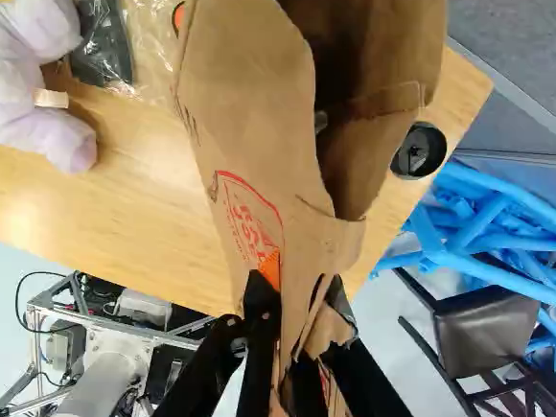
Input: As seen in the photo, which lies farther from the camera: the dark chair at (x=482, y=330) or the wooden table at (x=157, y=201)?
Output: The dark chair.
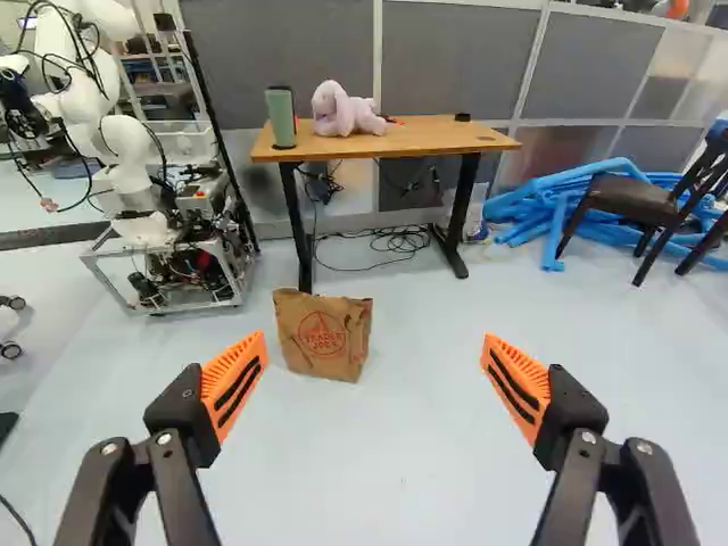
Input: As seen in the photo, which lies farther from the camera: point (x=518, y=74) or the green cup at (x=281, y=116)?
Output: Point (x=518, y=74).
